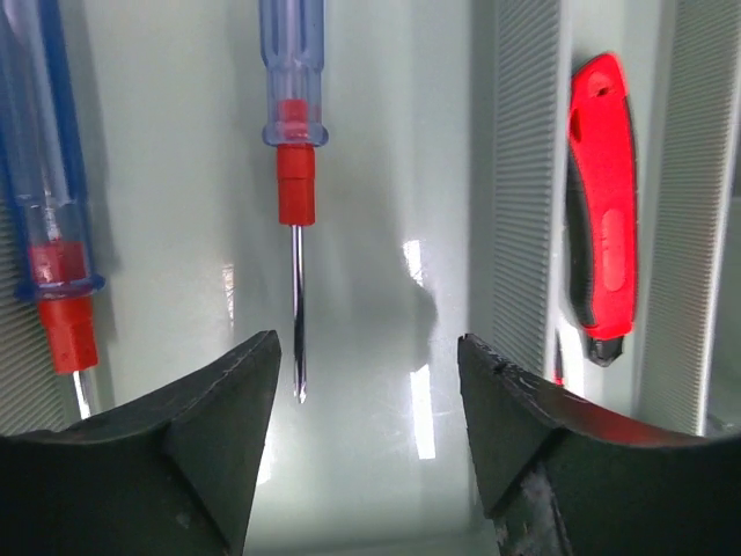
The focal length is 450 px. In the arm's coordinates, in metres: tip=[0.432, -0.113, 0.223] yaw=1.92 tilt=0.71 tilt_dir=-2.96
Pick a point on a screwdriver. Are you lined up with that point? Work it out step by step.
Screwdriver: pixel (39, 139)
Going straight down, the gripper lands at: (359, 326)
Offset right in the picture ≈ -0.096 m
Offset up in the picture ≈ 0.061 m
Picture right, in the arm's axes = (cos(yaw), sin(yaw)) = (cos(1.92), sin(1.92)) = (-0.342, 0.940)
Picture up, in the arm's axes = (-sin(yaw), cos(yaw)) = (-0.940, -0.342)
Move = offset right × picture right + offset up × picture up = -0.096 × (-0.342, 0.940) + 0.061 × (-0.940, -0.342) = (-0.025, -0.111) m
Target = tip + move = (0.432, -0.113) + (-0.025, -0.111) = (0.407, -0.224) m
Distance to move = √((-0.025)² + (-0.111)²) = 0.114 m
Lined up (within 0.02 m)? 0.114 ≥ 0.02, so no
